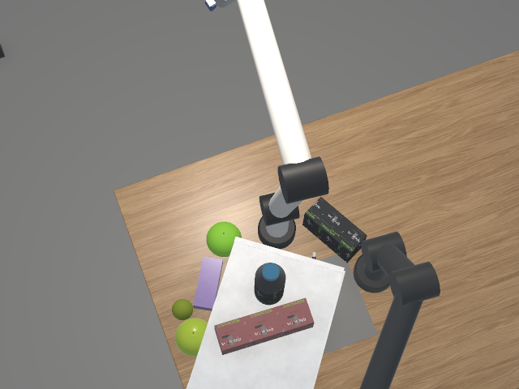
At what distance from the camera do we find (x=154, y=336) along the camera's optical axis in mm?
2711

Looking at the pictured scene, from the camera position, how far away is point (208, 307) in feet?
6.411

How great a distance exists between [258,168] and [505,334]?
2.258ft

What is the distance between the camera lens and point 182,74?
305.7cm

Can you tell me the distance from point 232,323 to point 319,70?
164.9 cm

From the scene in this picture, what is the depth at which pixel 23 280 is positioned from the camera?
277.0 centimetres

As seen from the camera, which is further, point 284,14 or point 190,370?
point 284,14

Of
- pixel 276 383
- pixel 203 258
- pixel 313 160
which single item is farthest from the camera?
pixel 203 258

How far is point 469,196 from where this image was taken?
2092 millimetres

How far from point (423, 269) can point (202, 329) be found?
0.508 meters

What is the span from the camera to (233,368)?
1.598 metres

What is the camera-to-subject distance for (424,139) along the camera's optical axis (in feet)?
7.040

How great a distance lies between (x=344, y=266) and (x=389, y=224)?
151 millimetres

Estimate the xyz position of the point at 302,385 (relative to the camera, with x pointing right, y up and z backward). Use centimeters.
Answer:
(7.9, -34.7, -158.9)

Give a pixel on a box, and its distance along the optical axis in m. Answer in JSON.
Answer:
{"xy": [263, 326], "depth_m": 1.591}

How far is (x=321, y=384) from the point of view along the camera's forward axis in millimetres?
1919

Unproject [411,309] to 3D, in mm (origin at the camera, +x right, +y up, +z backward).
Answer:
(292, -221, -1681)

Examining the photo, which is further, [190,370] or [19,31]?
[19,31]
